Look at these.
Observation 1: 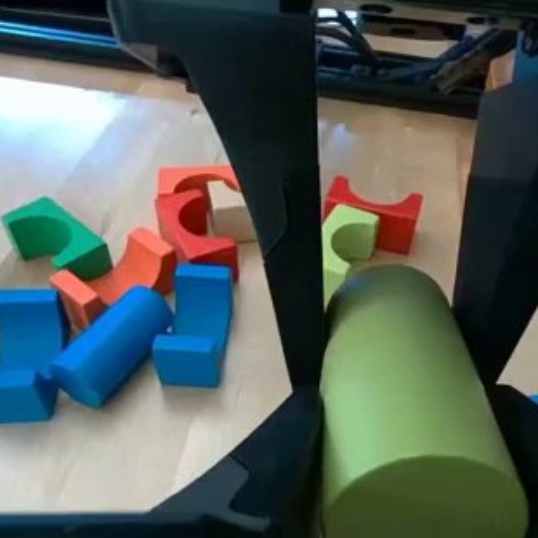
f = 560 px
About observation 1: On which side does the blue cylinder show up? left
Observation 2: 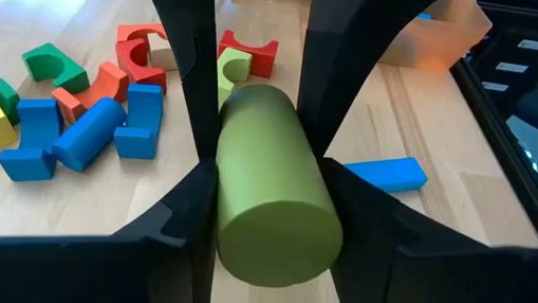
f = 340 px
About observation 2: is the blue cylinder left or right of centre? left
